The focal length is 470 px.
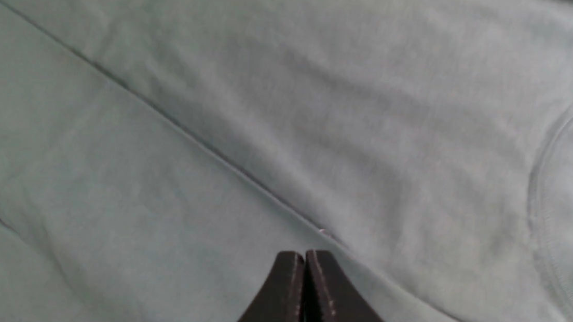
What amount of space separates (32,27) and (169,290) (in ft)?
0.571

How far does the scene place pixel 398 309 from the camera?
0.845 ft

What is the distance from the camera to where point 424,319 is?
0.258 metres

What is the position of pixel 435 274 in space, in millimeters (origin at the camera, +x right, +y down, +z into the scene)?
(84, 64, 264)

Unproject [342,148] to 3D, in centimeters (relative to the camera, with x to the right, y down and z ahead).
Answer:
(3.3, -0.7, 27.4)

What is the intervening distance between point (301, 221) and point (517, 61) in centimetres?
16.7

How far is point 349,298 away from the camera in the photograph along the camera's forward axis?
0.089 m

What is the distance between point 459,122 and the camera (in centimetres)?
28.2

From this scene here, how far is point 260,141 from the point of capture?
27.1cm

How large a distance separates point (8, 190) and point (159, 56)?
0.110 metres

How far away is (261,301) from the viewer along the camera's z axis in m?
0.089

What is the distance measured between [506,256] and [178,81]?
213 mm

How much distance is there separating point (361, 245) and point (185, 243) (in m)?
0.098

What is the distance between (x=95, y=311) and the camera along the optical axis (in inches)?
9.70

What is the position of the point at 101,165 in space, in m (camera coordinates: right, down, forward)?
(-0.104, 0.003, 0.265)

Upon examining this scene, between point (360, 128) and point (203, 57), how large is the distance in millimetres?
102

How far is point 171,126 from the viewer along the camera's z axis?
0.272 metres

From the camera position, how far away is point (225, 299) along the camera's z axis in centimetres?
25.1
